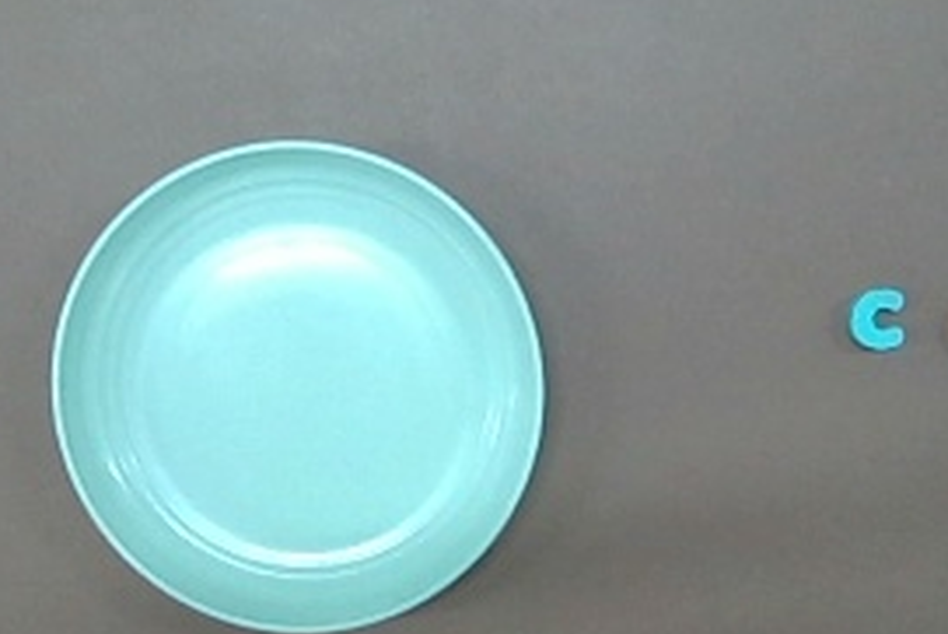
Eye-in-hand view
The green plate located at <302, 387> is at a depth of 55.9 cm.
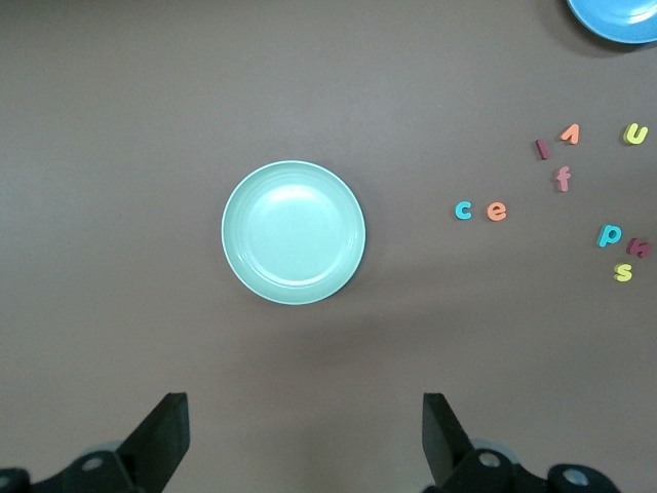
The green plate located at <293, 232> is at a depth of 56.0 cm.
